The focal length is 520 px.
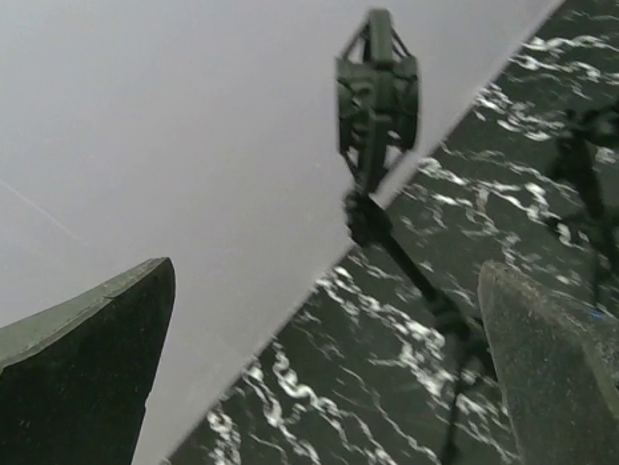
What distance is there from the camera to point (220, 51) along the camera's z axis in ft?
1.865

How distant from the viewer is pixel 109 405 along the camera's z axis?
112 mm

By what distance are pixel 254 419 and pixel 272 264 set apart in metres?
0.195

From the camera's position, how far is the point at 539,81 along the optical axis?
28.09 inches

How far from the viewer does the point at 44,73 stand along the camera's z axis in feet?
1.626

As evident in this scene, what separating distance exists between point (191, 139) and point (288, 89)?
5.19 inches

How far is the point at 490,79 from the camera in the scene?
775mm

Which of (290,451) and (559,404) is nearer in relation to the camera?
(559,404)

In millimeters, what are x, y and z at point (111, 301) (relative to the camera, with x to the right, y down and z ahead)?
(-41, 14, 111)

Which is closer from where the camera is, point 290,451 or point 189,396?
point 290,451

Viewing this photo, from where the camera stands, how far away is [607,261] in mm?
493

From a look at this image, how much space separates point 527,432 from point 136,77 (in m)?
0.522

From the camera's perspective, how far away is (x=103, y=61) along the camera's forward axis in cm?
51.6

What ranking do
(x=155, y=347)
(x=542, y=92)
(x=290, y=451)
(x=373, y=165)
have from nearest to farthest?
1. (x=155, y=347)
2. (x=373, y=165)
3. (x=290, y=451)
4. (x=542, y=92)

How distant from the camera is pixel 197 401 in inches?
28.22

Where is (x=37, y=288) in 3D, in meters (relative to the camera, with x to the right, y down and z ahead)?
(-0.286, 0.059, 0.563)

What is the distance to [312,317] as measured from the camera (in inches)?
27.96

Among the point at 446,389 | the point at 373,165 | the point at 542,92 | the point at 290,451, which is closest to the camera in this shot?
the point at 373,165

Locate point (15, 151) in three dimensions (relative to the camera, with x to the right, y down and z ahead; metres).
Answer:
(-0.282, -0.078, 0.506)

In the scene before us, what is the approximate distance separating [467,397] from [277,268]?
297 millimetres

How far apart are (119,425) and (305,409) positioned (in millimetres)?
543

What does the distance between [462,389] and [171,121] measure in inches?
16.44

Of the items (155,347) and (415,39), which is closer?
(155,347)
